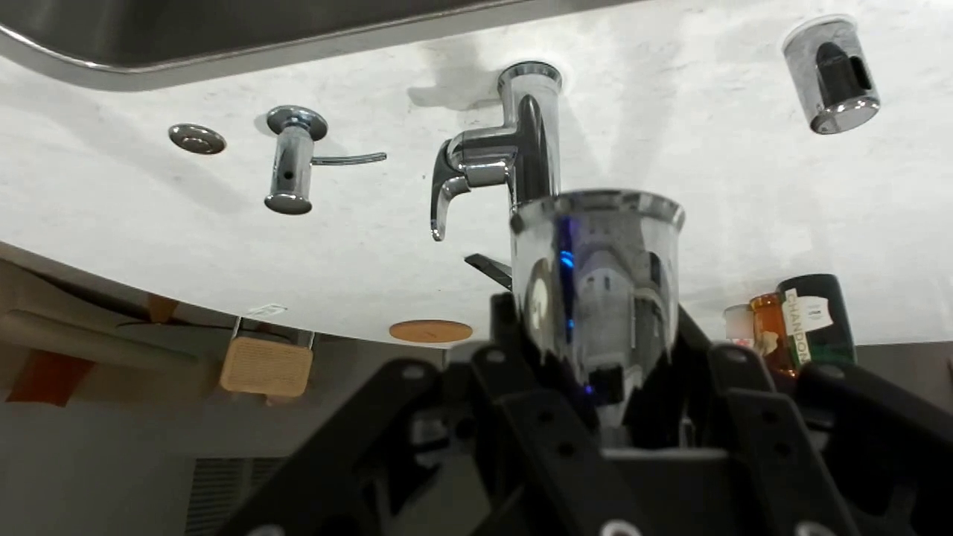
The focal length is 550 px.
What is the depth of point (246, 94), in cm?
44.8
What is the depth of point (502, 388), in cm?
11.2
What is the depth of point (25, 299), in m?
3.628
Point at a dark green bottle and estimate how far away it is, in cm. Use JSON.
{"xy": [812, 296], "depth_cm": 91.6}
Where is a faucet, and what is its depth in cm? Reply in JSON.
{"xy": [501, 155], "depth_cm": 40.4}
